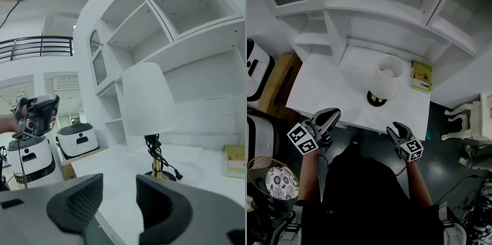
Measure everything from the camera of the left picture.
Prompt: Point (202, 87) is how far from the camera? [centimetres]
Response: About 41.8 centimetres.

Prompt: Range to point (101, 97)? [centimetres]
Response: About 82.2 centimetres.

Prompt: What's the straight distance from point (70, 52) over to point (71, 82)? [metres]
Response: About 0.953 metres.

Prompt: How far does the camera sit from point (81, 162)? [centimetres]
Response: About 61.7 centimetres.

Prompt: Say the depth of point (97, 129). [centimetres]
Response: About 155.0 centimetres.

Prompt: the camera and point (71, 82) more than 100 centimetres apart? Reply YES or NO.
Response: YES.

